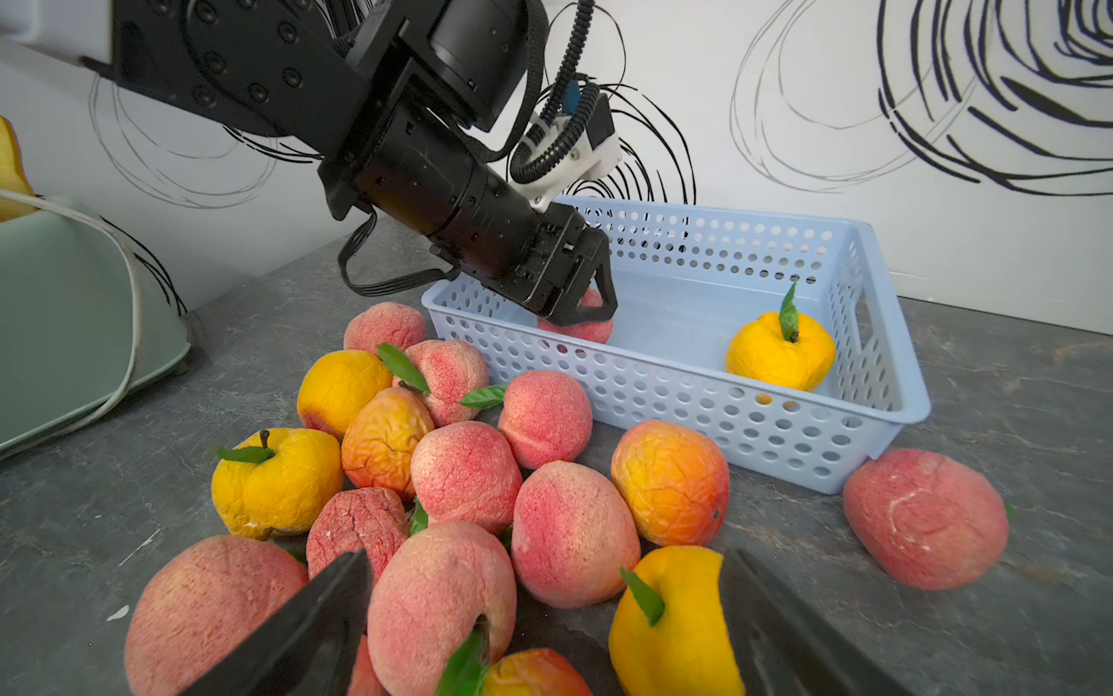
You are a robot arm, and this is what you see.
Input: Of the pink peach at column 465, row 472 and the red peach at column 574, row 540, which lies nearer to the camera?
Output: The red peach
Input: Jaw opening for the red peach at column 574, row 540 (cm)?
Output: 6.4cm
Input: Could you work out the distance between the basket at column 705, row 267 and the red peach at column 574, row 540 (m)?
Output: 0.356m
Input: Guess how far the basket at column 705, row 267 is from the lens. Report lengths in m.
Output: 0.446m
